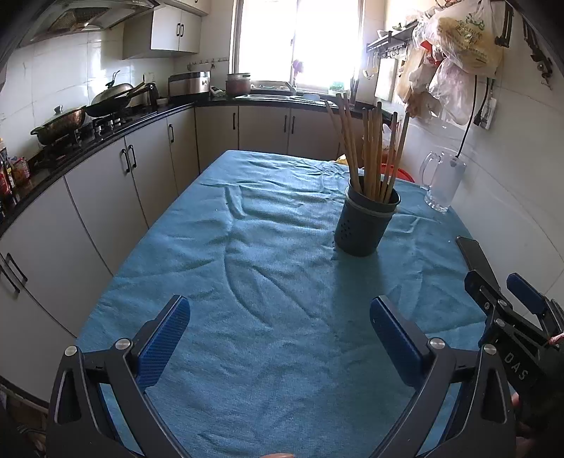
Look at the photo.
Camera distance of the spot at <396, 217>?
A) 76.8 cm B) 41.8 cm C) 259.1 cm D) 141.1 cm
B
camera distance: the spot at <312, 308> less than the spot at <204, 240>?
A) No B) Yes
B
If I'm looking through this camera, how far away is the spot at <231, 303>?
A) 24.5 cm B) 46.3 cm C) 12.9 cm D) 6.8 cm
A
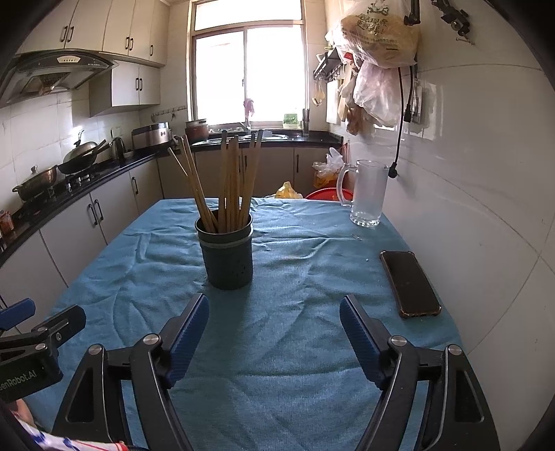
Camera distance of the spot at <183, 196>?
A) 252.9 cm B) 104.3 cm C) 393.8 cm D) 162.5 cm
D
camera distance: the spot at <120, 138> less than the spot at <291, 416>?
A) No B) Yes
A
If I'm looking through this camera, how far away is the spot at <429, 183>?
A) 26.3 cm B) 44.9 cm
B
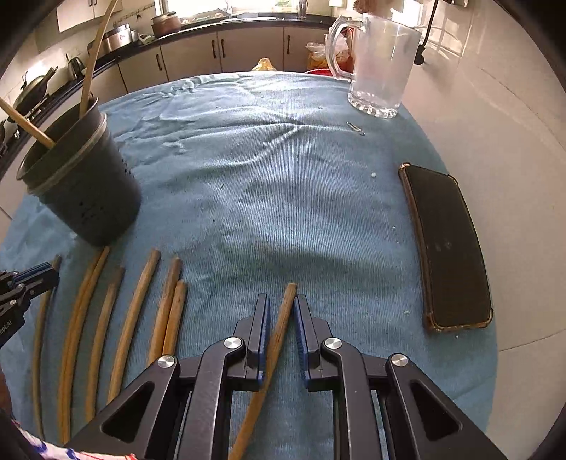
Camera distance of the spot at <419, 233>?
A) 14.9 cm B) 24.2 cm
A
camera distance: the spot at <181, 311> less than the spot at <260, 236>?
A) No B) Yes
B
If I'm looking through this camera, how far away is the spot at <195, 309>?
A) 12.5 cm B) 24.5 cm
A
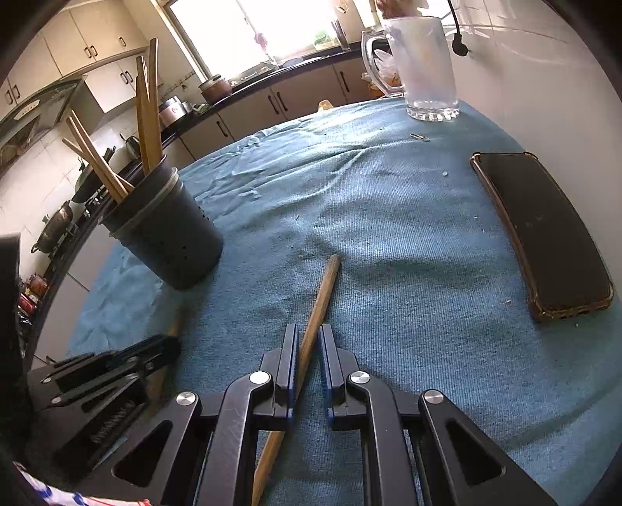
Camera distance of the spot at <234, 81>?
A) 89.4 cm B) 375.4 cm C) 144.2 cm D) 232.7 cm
C
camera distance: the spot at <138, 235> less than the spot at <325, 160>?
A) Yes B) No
A
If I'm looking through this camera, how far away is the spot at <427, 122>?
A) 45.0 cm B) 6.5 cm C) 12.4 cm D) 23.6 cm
D
